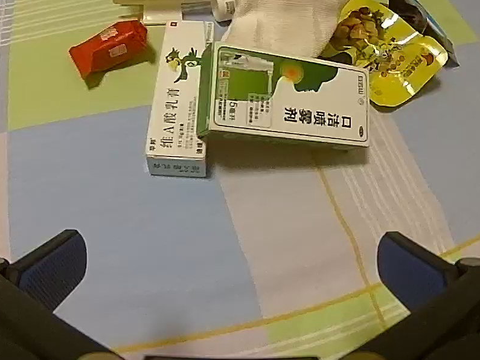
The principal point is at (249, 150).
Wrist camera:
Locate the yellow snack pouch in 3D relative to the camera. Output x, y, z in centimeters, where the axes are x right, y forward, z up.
[13.4, 35.4, 5.5]
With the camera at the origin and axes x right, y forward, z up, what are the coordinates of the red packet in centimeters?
[-9.6, 33.0, 6.1]
